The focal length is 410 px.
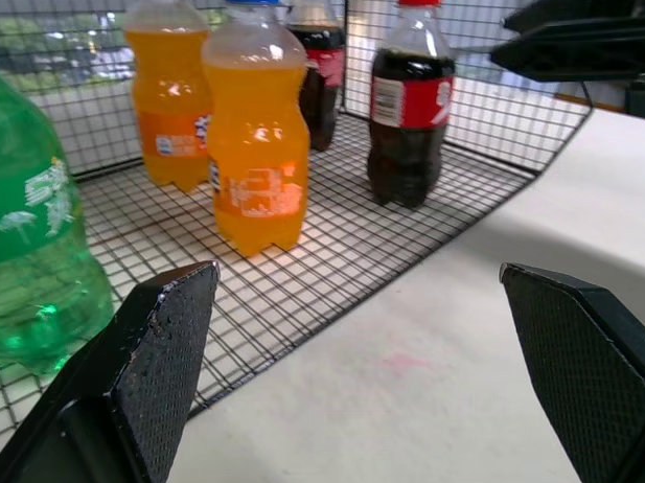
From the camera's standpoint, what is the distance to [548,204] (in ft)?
1.155

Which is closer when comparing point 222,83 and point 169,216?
point 222,83

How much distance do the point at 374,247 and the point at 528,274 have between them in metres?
0.200

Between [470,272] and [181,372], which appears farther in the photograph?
[470,272]

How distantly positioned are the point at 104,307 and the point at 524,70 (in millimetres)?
261

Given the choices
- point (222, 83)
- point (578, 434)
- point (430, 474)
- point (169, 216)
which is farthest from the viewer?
point (169, 216)

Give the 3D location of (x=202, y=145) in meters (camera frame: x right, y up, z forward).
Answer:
(-0.092, 0.074, 0.317)

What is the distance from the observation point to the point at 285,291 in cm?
25.1

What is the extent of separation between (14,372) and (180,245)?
0.389ft

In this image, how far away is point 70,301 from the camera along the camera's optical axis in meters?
0.189

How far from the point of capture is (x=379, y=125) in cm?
31.1

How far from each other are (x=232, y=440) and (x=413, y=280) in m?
0.144

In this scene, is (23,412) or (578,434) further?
(23,412)

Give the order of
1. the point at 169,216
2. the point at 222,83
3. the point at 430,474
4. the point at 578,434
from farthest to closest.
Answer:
the point at 169,216 → the point at 222,83 → the point at 430,474 → the point at 578,434

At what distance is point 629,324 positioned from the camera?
68mm

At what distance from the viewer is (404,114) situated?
29.9cm

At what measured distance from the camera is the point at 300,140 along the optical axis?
0.250 metres

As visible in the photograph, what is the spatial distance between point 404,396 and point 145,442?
152 millimetres

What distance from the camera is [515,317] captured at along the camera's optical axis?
98 mm

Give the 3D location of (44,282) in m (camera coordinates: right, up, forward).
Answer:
(-0.119, -0.018, 0.175)

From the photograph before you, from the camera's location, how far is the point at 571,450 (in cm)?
7.5

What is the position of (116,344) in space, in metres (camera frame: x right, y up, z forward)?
(-0.031, -0.016, 0.062)

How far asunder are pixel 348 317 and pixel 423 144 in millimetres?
150
